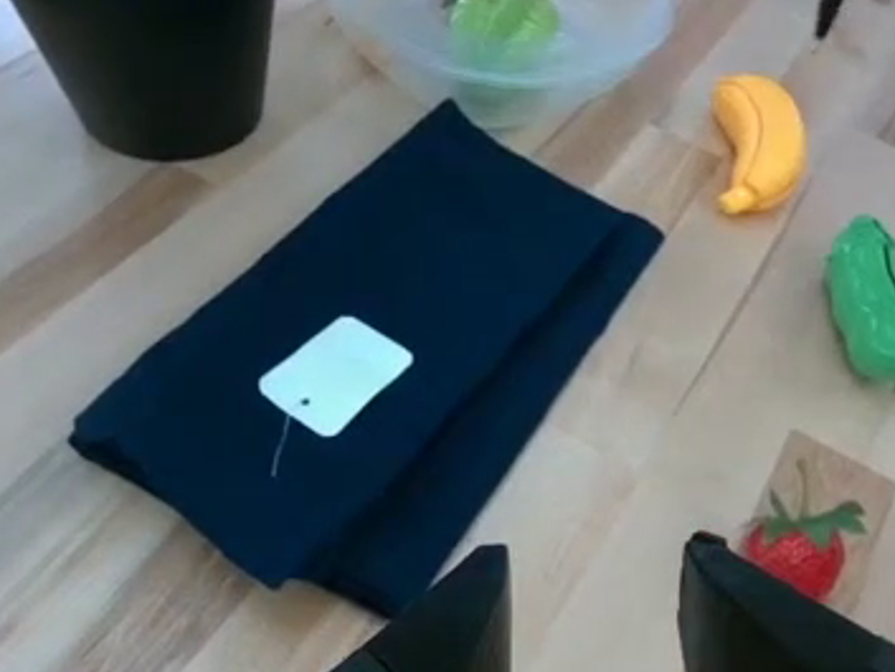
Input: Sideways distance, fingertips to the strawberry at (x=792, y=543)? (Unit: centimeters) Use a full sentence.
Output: I need to move sideways to line up with the strawberry at (x=792, y=543), and the move is 8.0 cm to the right.
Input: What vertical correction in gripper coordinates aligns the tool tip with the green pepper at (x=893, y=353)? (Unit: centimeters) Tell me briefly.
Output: You'd move 2.6 cm down.
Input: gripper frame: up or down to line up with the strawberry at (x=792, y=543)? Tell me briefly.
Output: Move down.
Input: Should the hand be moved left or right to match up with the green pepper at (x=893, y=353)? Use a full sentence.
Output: To line up with the green pepper at (x=893, y=353), the gripper must shift right.
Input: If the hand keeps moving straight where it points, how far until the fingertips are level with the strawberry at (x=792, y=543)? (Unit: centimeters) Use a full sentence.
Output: The remaining forward travel before the fingers are even with the strawberry at (x=792, y=543) is 14.3 cm.
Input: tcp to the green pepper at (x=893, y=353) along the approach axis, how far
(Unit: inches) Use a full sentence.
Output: Projected onto the approach axis, the distance from the fingertips to the green pepper at (x=893, y=353) comes to 8.7 in.
